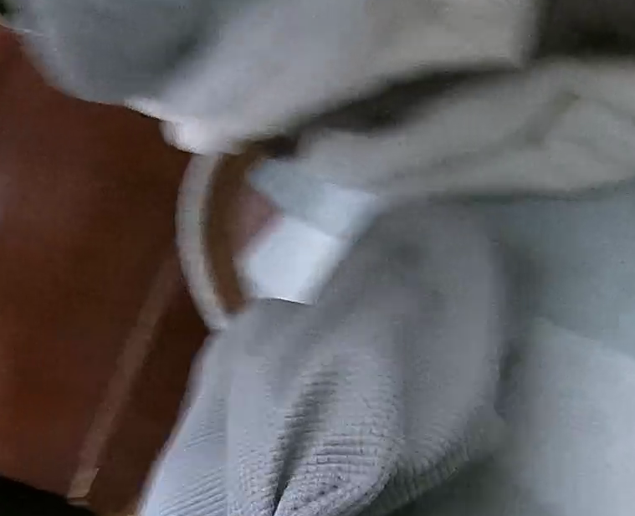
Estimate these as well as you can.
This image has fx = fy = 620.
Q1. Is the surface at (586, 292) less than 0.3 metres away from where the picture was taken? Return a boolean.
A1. true

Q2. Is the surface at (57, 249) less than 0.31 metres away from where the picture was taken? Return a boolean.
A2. false

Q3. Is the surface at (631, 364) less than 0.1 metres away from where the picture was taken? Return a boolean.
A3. false

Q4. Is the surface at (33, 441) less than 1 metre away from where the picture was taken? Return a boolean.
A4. true

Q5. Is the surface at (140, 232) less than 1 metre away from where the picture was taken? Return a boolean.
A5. true

